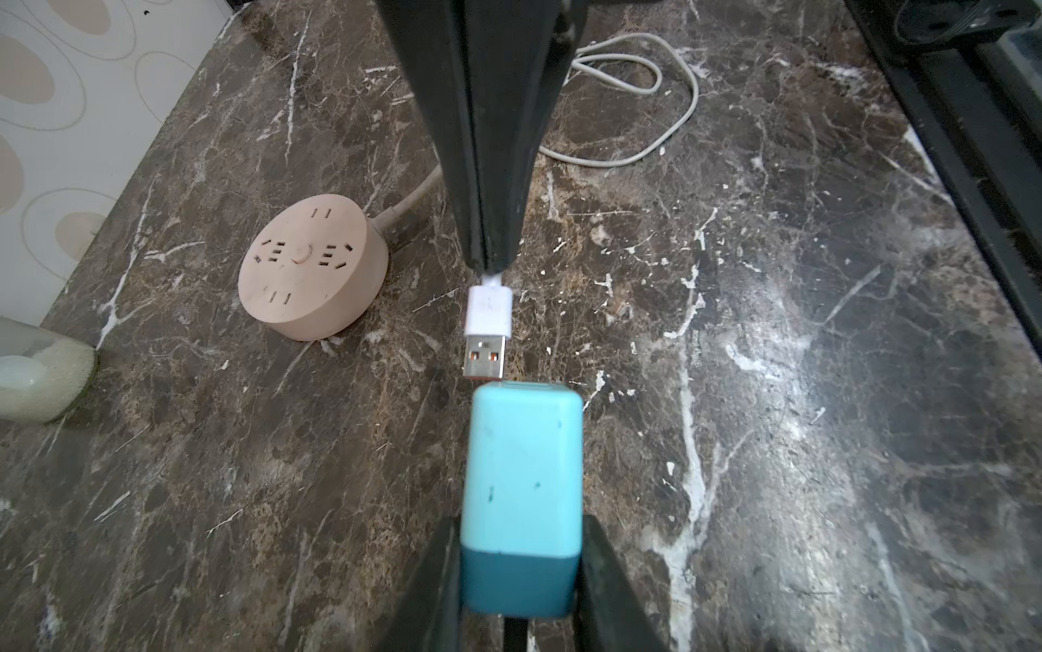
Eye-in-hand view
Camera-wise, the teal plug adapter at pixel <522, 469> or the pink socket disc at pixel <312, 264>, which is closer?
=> the teal plug adapter
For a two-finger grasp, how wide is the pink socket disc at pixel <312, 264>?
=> 93 mm
